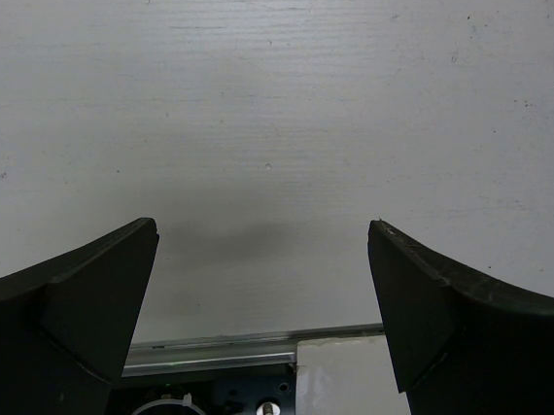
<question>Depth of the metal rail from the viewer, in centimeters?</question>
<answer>The metal rail sits 29.9 centimetres from the camera.</answer>
